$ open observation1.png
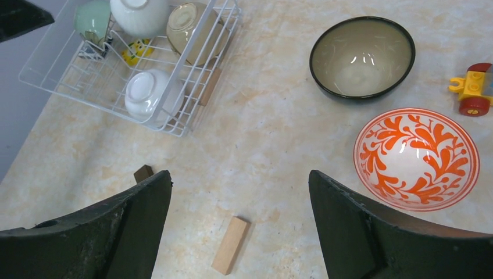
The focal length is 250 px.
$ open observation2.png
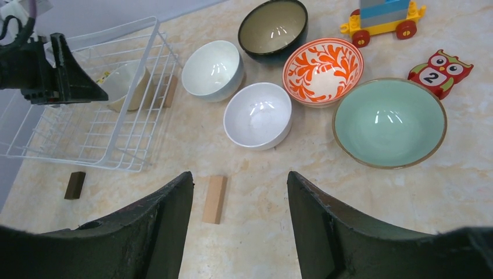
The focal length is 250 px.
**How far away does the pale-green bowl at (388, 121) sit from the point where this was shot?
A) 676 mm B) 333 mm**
B)

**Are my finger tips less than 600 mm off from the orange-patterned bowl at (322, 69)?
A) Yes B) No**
A)

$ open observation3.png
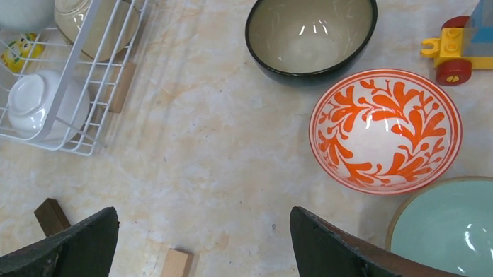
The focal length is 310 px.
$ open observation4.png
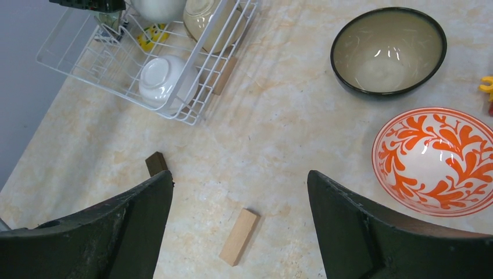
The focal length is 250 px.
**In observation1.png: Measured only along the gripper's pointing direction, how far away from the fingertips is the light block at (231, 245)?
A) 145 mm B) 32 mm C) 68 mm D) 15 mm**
B)

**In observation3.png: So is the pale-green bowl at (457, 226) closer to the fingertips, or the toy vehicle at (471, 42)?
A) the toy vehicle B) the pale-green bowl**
B)

